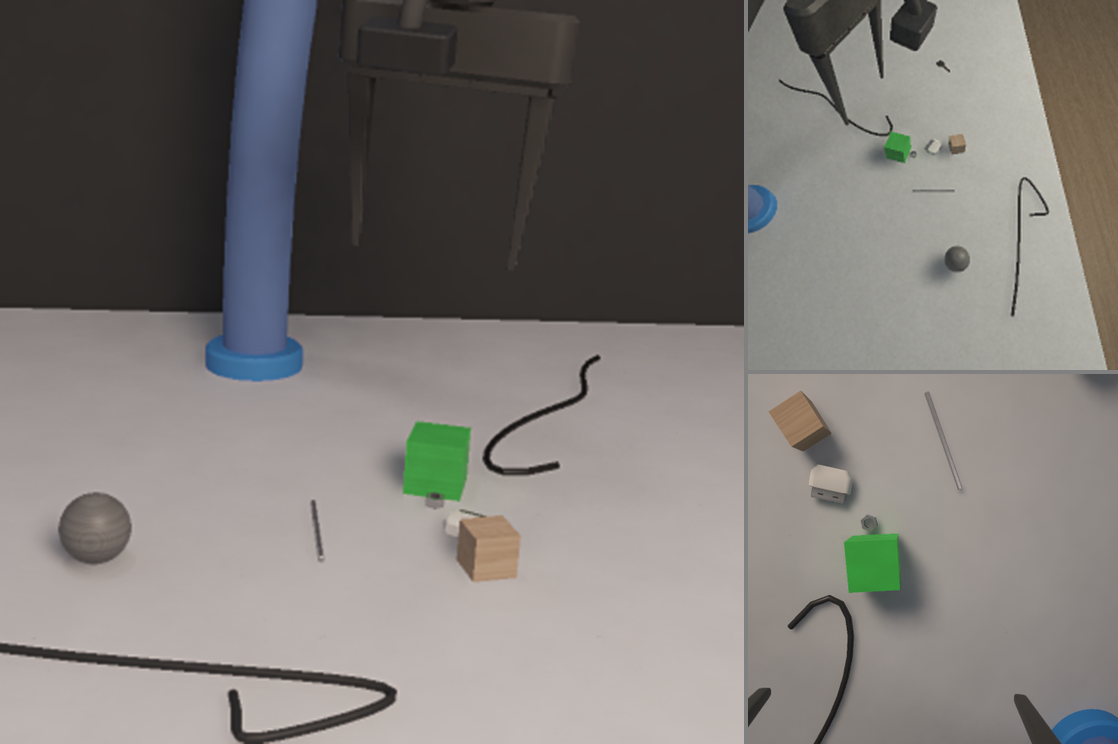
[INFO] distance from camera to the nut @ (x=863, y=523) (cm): 28
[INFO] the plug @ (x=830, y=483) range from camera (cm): 27
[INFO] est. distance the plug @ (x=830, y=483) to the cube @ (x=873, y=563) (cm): 8
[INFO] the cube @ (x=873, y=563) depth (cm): 25
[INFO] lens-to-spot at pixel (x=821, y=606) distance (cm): 30
